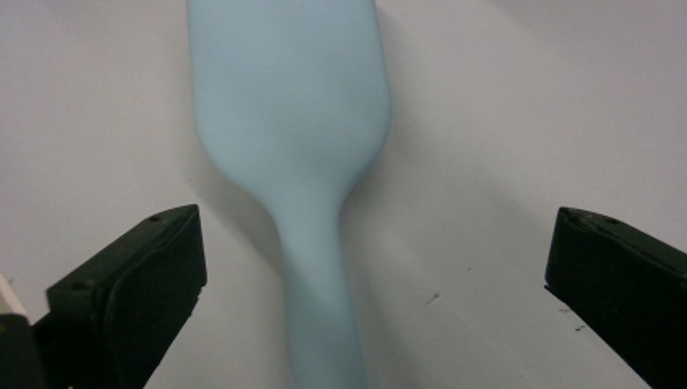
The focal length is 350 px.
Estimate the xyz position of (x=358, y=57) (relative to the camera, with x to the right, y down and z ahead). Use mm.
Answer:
(6, -50, 128)

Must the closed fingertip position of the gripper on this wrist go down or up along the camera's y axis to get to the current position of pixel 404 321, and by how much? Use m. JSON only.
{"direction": "down", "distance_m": 0.044}

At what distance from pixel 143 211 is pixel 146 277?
0.318 ft

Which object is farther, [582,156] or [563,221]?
[582,156]

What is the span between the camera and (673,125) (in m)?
0.16

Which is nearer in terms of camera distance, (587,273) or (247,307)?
(587,273)

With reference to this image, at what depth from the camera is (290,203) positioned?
12.0cm

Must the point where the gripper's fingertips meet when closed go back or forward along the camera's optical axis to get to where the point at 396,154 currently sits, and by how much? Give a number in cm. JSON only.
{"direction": "forward", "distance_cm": 4.5}

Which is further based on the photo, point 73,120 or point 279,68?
point 73,120

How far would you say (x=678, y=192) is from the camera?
0.15 meters

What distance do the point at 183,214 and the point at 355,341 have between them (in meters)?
0.07

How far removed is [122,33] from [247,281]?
13.9 centimetres

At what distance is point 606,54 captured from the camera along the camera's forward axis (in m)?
0.17

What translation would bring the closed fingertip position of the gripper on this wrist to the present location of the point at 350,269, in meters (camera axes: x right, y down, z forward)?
(-0.006, 0.024, 0.031)

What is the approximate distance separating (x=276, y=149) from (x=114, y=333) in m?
0.07

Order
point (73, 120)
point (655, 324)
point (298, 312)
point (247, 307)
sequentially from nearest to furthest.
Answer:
point (655, 324) → point (298, 312) → point (247, 307) → point (73, 120)

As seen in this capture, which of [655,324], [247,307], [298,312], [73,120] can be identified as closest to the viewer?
[655,324]

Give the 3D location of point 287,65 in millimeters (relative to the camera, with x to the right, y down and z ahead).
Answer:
(-20, -46, 125)

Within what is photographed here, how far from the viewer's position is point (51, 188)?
152 mm

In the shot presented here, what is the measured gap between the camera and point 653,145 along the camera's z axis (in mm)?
159

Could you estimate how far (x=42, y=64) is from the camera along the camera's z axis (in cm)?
16.9

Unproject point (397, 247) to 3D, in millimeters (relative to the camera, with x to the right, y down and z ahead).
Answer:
(23, 22, 146)

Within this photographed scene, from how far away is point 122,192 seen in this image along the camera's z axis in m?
0.15

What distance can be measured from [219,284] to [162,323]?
73 millimetres

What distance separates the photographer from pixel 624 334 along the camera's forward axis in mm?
71

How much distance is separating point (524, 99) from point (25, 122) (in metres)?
0.23

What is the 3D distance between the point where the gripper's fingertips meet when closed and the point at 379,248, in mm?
38
